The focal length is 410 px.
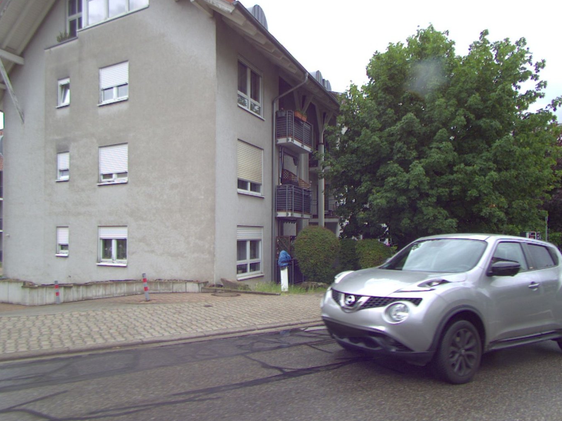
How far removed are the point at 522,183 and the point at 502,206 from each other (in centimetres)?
138

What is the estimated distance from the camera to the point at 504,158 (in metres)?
14.5

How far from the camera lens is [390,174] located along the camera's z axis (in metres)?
14.1

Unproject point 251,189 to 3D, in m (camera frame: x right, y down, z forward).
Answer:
(-1.08, -0.72, 14.64)

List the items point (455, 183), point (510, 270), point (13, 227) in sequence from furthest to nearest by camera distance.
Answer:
point (13, 227) > point (455, 183) > point (510, 270)

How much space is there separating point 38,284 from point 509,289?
49.2 feet

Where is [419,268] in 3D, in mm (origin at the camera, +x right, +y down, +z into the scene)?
(1720, 702, 5309)

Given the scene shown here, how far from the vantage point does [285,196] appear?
623 inches

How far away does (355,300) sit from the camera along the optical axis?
17.0ft

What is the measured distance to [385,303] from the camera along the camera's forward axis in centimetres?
479

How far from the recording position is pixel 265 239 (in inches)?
609

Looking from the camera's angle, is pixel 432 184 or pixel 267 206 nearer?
pixel 432 184

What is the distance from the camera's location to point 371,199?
42.9ft

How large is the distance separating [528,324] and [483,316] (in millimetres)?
893

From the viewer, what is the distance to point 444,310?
4.51 m

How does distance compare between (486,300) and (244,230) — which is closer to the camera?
(486,300)

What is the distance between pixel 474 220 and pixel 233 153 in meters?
9.44

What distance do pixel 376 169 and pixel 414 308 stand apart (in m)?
9.77

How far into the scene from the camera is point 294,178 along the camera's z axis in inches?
722

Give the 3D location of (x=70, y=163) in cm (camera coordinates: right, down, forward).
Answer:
(-793, -170, 1479)

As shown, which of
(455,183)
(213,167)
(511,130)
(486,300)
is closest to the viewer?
(486,300)

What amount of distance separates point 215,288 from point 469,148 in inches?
374

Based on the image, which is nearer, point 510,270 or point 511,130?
point 510,270
